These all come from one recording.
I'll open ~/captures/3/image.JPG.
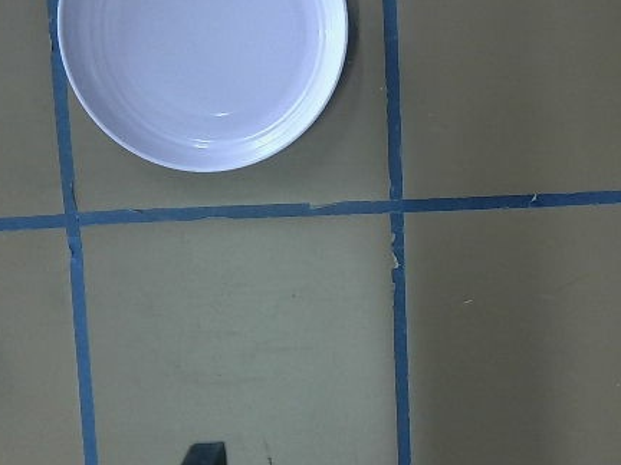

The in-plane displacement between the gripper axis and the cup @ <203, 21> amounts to 0.139 m to the left and 0.161 m up.
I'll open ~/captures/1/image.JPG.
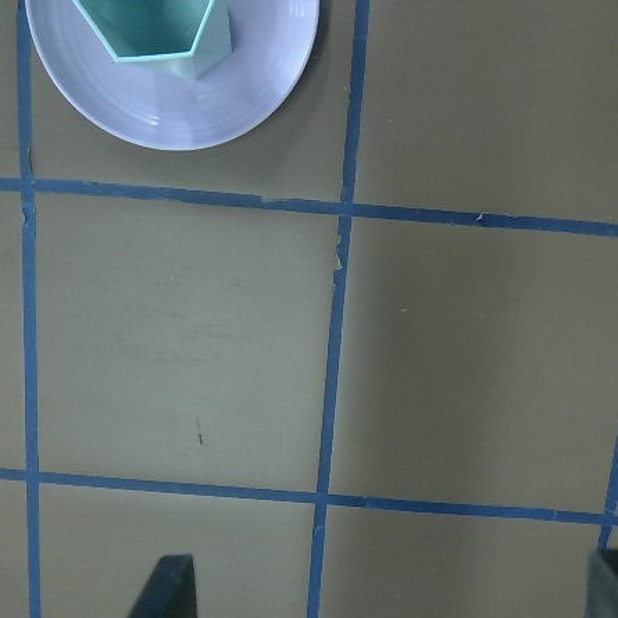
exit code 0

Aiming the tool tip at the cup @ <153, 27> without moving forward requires 0.146 m to the left and 0.242 m up.
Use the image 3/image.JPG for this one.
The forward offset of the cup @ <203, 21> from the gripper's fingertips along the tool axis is 0.340 m.
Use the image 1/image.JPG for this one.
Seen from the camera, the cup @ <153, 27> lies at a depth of 0.459 m.
